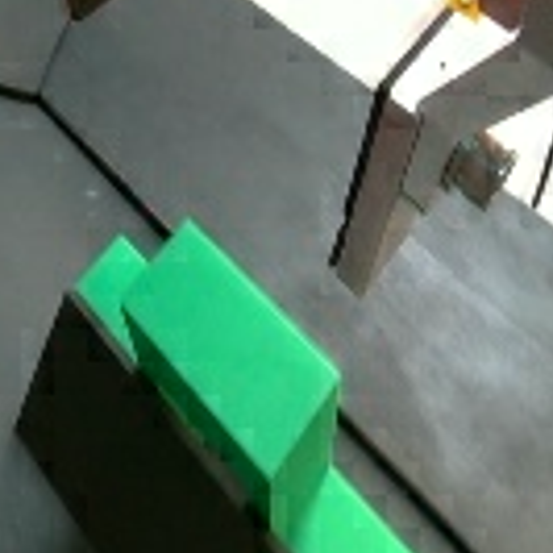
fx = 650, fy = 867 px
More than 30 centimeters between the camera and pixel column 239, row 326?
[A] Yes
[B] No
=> [B]
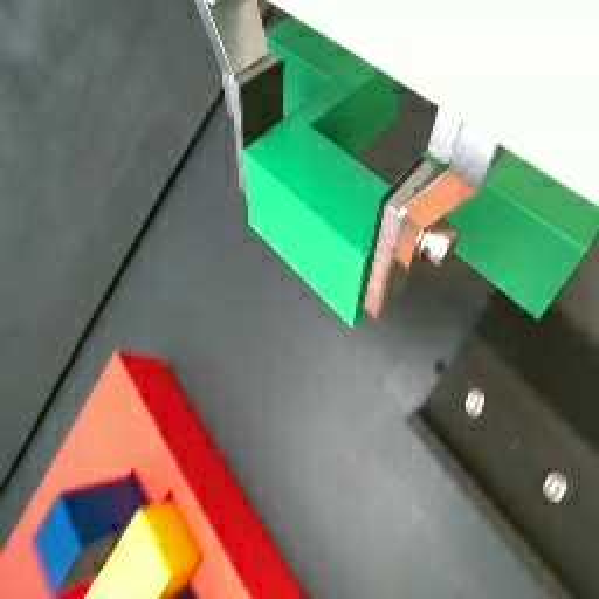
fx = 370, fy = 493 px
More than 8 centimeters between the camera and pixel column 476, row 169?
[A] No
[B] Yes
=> [B]
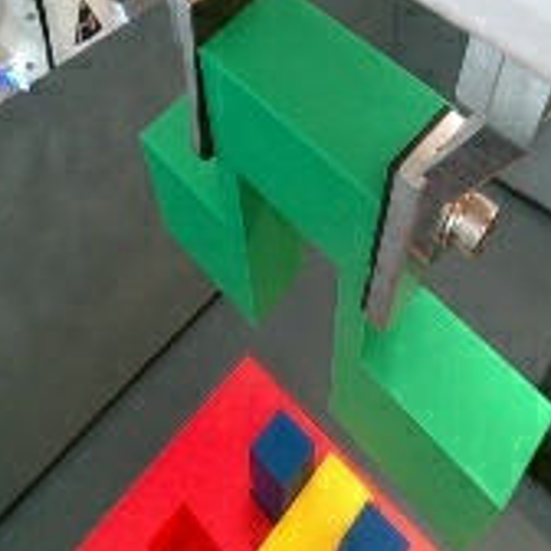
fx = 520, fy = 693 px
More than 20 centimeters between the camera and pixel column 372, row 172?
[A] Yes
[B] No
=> [B]
